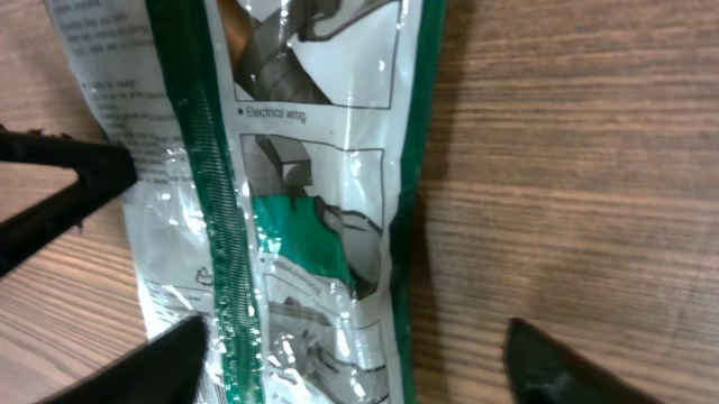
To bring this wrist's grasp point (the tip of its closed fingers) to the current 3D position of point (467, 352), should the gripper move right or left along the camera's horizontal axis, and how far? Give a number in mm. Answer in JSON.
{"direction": "right", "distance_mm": 36}

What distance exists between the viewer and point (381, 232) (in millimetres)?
90

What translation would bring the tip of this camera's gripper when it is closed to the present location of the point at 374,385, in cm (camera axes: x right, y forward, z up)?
(0.5, 0.7, -1.7)

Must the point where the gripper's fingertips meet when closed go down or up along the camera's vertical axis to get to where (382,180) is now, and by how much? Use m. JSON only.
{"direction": "up", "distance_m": 0.040}

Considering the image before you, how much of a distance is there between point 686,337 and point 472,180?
0.063 meters

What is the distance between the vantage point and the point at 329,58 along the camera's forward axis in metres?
0.078

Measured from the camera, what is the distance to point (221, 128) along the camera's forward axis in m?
0.103

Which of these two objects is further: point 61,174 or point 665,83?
point 61,174

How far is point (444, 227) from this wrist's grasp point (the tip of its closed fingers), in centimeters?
3.8

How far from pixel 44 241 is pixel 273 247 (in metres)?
0.080

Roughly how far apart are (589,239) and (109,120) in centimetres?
15.8

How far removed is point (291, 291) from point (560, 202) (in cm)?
7.5

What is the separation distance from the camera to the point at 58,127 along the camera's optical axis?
0.516 ft

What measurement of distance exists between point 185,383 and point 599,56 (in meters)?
0.113

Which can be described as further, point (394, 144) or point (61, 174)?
point (61, 174)

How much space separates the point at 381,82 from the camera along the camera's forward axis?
0.076 meters

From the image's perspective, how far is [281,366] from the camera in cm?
11.7

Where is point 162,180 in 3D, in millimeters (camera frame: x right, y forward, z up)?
(-69, 130, 8)

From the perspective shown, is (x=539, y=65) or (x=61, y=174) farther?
(x=61, y=174)

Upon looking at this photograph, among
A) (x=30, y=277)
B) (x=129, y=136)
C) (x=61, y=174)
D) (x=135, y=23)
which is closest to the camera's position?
(x=135, y=23)

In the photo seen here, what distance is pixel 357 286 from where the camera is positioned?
0.306 ft

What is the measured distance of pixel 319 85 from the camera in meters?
0.081

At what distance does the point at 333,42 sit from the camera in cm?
7.7

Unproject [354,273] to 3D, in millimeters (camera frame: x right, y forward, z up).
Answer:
(0, 92, -18)

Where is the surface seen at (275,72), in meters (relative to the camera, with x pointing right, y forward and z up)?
(-0.019, 0.085, 0.030)

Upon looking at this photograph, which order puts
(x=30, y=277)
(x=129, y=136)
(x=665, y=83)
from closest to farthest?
(x=665, y=83) < (x=129, y=136) < (x=30, y=277)

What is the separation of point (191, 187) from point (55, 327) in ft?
0.708
